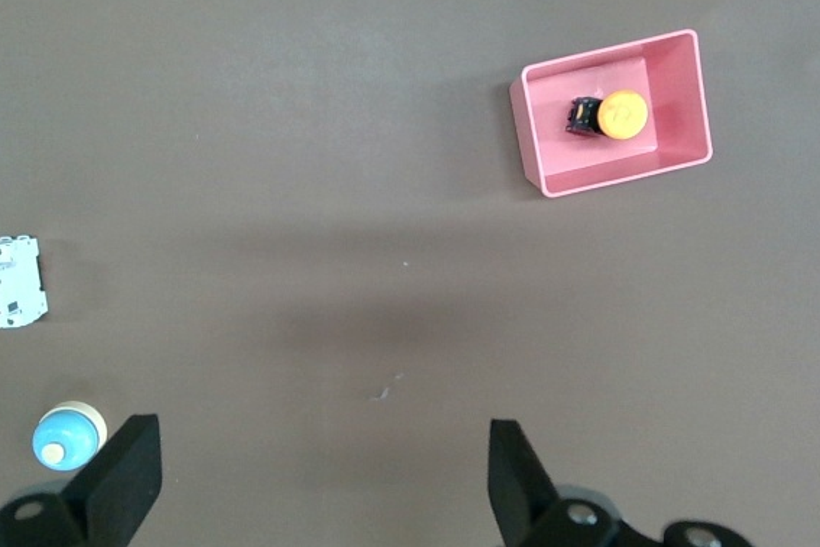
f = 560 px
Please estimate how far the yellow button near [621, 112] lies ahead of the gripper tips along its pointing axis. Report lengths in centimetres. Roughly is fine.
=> About 29 centimetres
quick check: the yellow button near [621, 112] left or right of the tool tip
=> Right
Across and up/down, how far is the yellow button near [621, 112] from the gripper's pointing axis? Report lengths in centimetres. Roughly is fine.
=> Right: 22 centimetres, up: 12 centimetres
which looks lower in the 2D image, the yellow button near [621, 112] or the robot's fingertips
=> The robot's fingertips
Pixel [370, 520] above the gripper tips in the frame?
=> No
